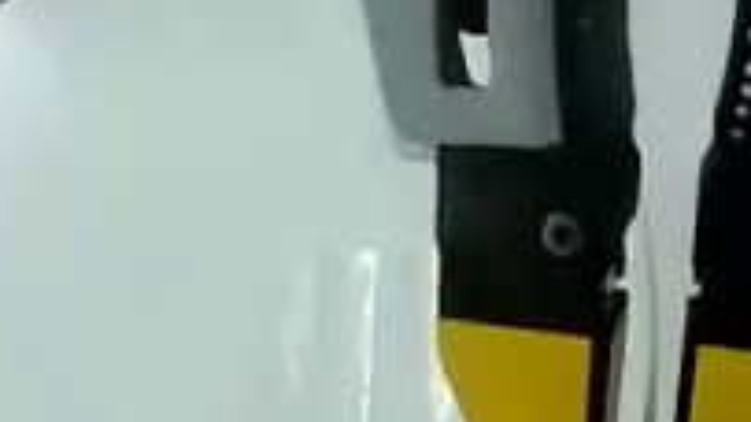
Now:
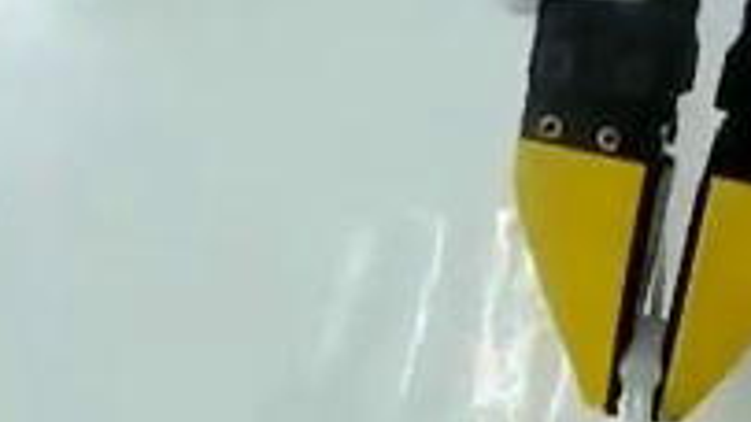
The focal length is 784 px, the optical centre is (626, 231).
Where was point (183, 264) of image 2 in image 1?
[160, 310]
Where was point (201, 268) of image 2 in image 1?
[178, 312]
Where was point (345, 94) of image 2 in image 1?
[303, 123]
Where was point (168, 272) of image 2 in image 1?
[147, 319]
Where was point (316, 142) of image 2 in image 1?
[278, 175]
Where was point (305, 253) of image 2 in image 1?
[275, 288]
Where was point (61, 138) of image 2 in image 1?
[37, 194]
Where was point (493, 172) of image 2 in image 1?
hidden
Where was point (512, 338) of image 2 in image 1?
hidden
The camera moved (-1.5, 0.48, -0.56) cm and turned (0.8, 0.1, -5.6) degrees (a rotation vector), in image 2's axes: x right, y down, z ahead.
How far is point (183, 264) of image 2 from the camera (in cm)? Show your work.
Match in image 1: (160, 310)
Lens distortion: too large to triangulate
Estimated depth ≈ 33.6 cm
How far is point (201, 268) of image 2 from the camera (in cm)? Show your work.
Match in image 1: (178, 312)
Lens distortion: too large to triangulate
Estimated depth ≈ 33.1 cm
